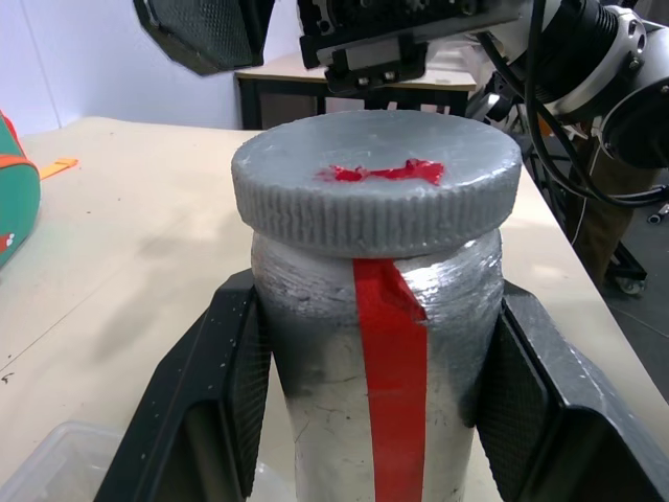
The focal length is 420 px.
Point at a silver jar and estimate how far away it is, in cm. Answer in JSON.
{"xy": [321, 229], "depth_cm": 5.9}
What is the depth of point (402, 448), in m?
0.074
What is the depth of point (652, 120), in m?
0.238
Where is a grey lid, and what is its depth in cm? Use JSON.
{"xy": [374, 217], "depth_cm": 5.7}
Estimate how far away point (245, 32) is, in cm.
11.7
